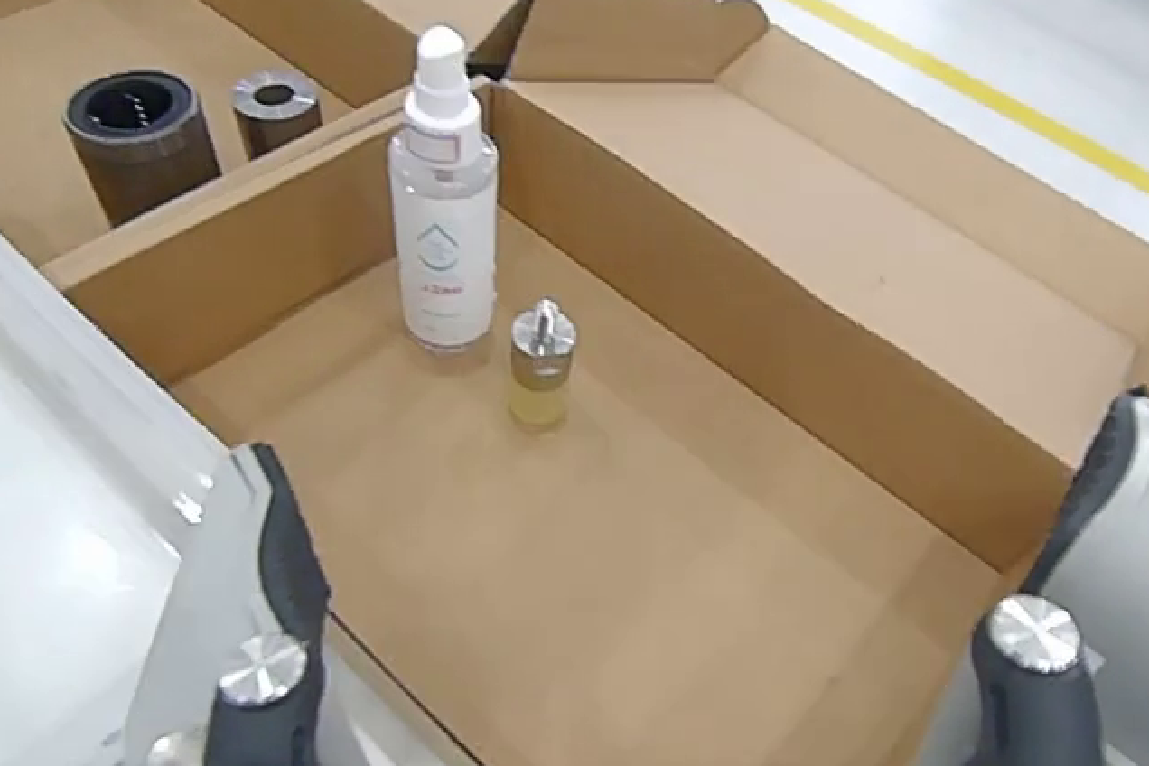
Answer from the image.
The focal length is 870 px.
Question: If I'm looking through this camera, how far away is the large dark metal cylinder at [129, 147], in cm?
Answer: 33.5 cm

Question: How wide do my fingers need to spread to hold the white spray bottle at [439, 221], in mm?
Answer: 39 mm

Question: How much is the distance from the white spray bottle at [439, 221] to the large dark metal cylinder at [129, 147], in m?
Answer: 0.131 m

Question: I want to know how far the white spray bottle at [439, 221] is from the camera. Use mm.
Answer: 328 mm

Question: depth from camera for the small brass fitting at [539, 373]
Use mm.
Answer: 343 mm

